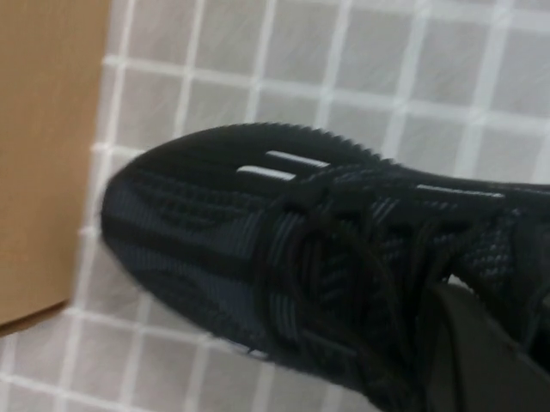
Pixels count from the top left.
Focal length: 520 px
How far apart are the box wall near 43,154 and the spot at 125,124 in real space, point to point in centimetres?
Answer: 5 cm
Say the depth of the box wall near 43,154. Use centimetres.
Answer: 25 cm
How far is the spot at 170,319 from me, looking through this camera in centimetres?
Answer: 30 cm
